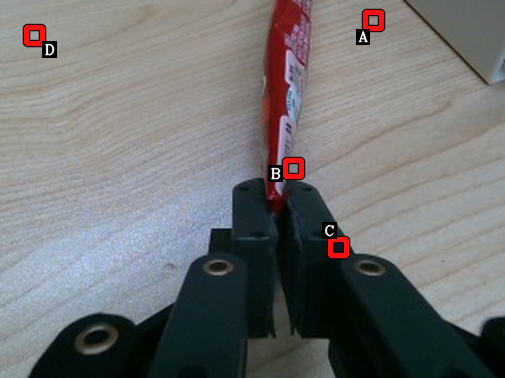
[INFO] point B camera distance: 12.8 cm
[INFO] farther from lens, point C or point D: Point D
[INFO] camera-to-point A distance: 16.7 cm
